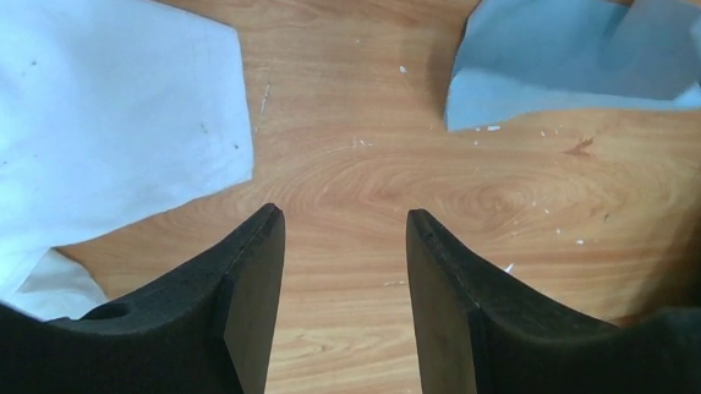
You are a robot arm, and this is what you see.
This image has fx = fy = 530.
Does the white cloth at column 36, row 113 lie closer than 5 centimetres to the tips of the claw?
no
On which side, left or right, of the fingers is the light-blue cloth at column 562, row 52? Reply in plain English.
Measured against the claw, the light-blue cloth at column 562, row 52 lies right.
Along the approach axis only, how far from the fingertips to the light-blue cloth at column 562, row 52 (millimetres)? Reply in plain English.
The forward distance from the fingertips along the tool axis to the light-blue cloth at column 562, row 52 is 151 millimetres.
